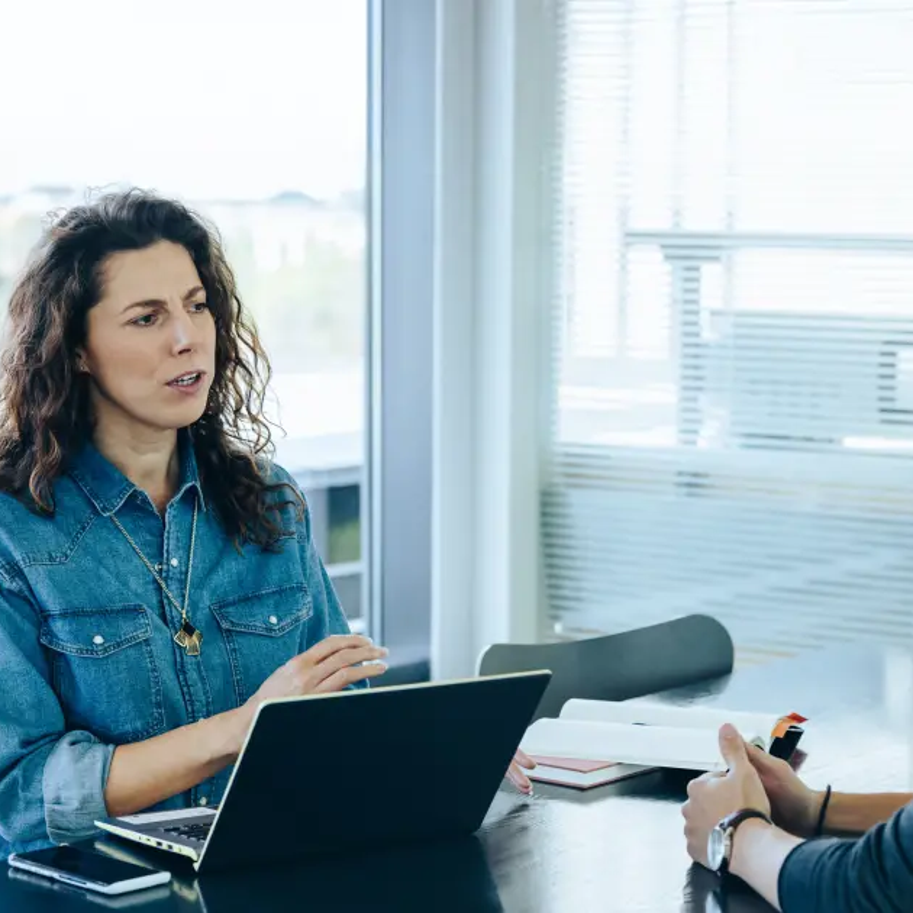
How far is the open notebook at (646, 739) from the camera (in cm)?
224.0
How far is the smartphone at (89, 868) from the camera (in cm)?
175.7
